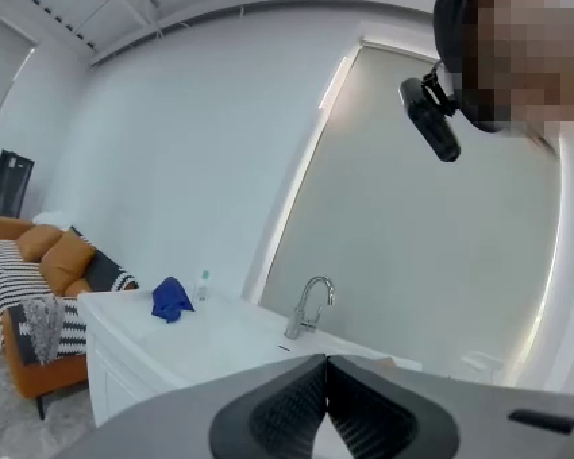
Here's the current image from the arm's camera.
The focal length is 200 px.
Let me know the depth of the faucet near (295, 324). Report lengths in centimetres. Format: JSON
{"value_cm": 65.8}
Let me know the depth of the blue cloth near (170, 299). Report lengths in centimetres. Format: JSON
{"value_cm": 59.7}
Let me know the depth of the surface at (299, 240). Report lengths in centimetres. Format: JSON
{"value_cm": 96.0}
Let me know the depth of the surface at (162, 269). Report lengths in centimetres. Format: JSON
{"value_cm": 97.3}
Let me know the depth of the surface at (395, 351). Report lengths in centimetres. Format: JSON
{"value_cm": 74.3}
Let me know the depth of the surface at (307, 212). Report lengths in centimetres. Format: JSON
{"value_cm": 97.7}
